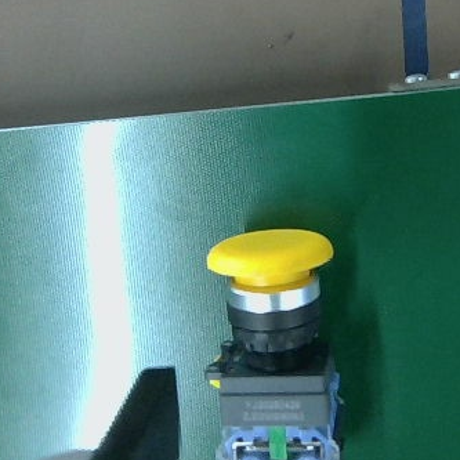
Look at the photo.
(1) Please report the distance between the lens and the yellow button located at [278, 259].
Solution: 203 millimeters
